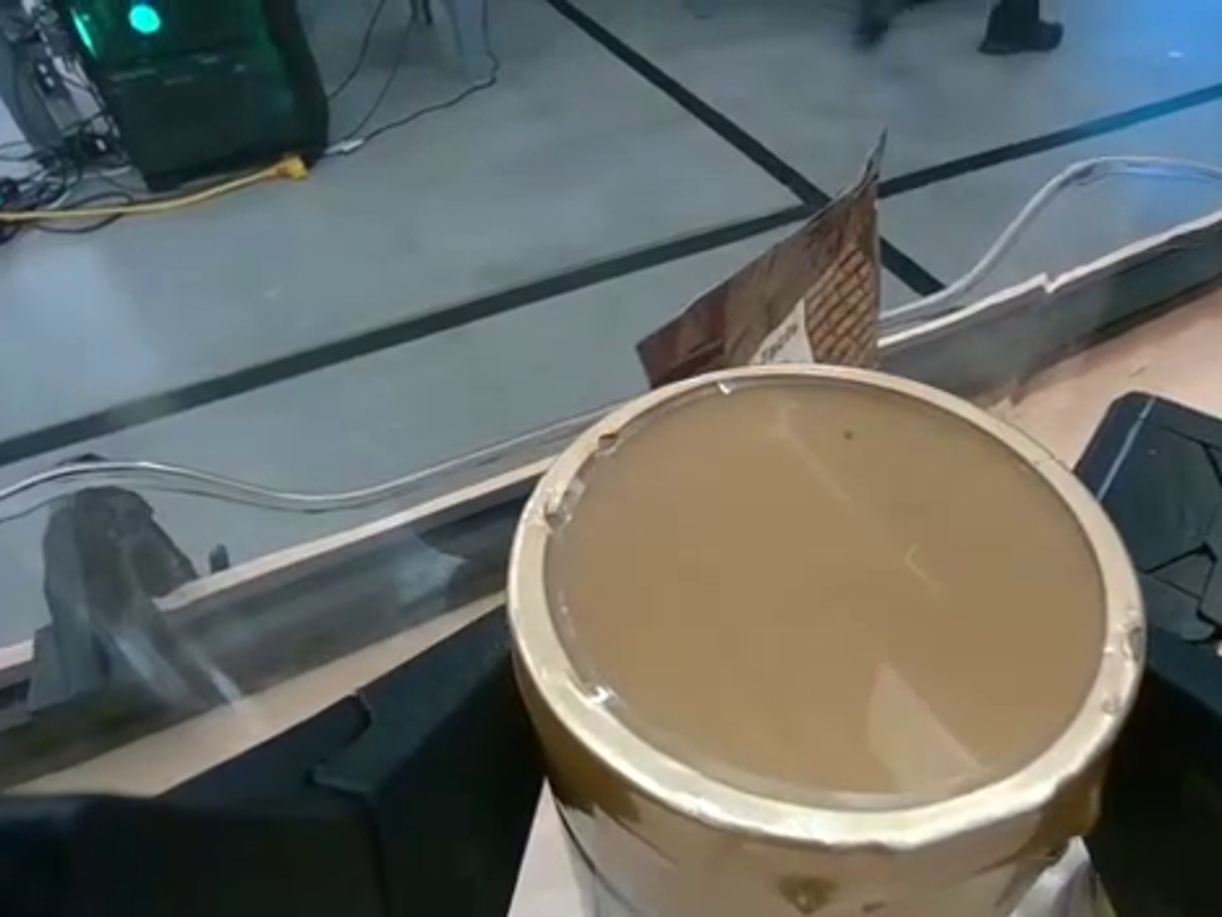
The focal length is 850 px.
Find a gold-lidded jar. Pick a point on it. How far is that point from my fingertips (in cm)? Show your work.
Where the fingertips would meet: pixel (804, 626), depth ≈ 11.0 cm
Gold-lidded jar: pixel (821, 591), depth ≈ 9.5 cm
Forward = object depth - fingertip depth = 9.5 - 11.0 = -1.5 cm
Right of the fingertips ≈ 0.1 cm
Down from the fingertips ≈ -0.6 cm
Distance = √(forward² + right² + down²) = √((-1.5)² + 0.1² + (-0.6)²) = 1.6 cm
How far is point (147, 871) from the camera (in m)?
0.04
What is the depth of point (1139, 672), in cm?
7.8
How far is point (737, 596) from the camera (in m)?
0.09
